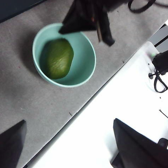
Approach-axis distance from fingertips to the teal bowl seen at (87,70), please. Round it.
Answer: roughly 21 cm
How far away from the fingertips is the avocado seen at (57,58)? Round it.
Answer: roughly 19 cm
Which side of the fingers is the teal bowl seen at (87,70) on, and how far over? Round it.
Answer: right: 3 cm
